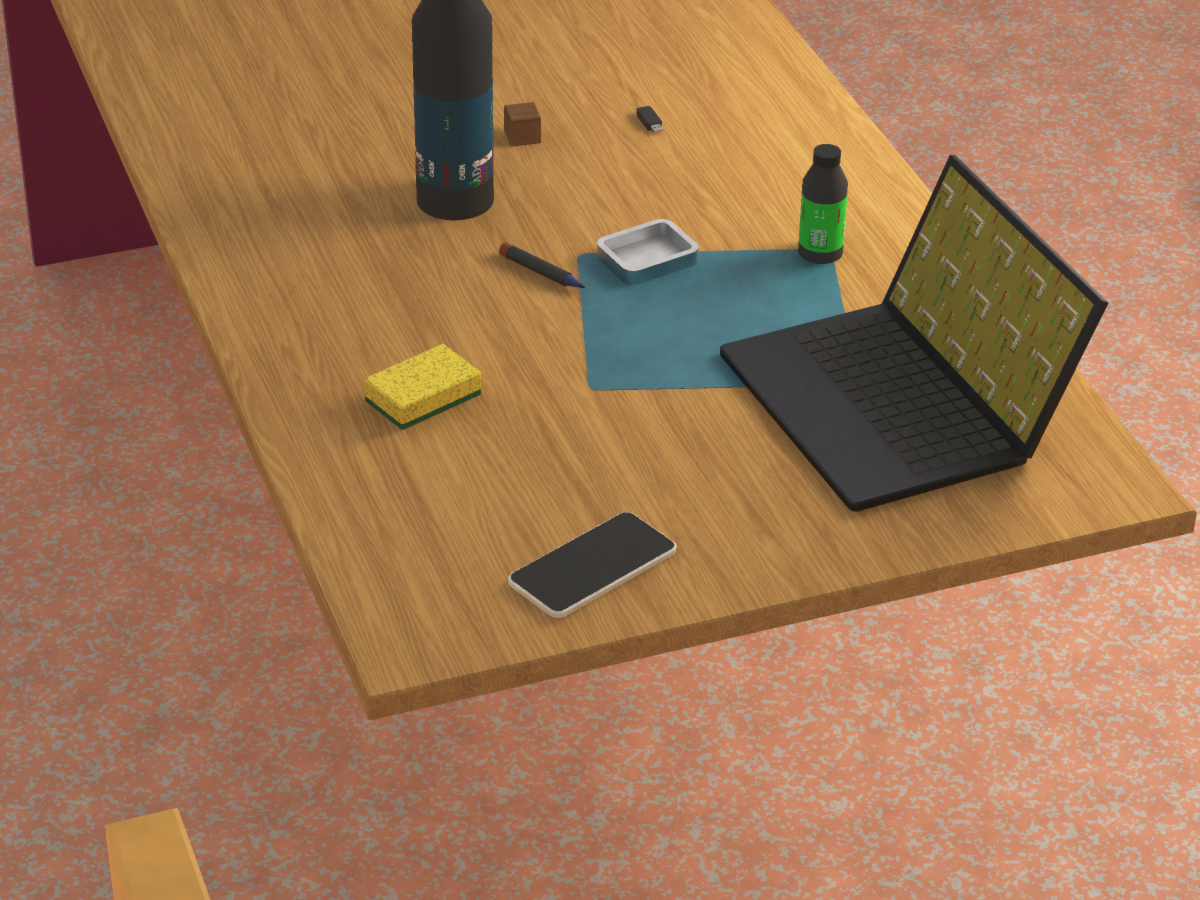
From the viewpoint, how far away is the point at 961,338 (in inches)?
123.98

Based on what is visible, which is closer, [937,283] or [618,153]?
[937,283]

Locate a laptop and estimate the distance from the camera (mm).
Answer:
(932,356), 3188 mm

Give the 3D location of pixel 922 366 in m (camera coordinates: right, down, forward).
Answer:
(0.338, -0.088, 3.171)

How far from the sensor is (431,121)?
3.34 metres

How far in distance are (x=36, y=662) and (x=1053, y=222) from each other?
5.745 feet

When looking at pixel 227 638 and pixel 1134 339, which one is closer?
pixel 227 638

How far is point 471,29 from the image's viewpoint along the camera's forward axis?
128.88 inches

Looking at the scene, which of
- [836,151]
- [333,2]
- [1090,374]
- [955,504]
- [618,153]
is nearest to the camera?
[955,504]

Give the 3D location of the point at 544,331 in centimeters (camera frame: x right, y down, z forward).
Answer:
(-5.9, -12.7, 323.7)

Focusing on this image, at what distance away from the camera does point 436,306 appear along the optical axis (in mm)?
3272

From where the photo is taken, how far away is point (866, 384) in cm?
314.4

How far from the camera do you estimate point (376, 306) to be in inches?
128.76

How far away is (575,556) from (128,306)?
1.68 metres

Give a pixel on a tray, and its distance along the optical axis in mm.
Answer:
(647, 251), 3357 mm

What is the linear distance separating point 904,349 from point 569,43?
75.8cm

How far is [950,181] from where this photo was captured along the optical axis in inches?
125.31

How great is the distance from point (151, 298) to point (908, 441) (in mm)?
1702

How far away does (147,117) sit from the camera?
3579mm
